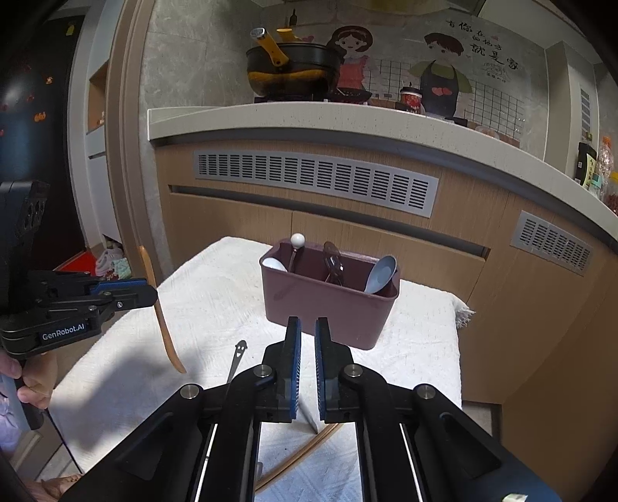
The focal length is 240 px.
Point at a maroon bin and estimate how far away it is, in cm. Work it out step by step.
Pixel: (357, 316)
Edges: (261, 273), (390, 310)
Apparent span = sqrt((390 - 261)^2 + (310 - 273)^2) = 134 px
Real span: about 17.5 cm
Distance from the camera = focal length * real span / apparent span = 240 * 17.5 / 134 = 31.3 cm
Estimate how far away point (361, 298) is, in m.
0.282
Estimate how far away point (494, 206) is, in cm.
34.3
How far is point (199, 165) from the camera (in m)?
0.557
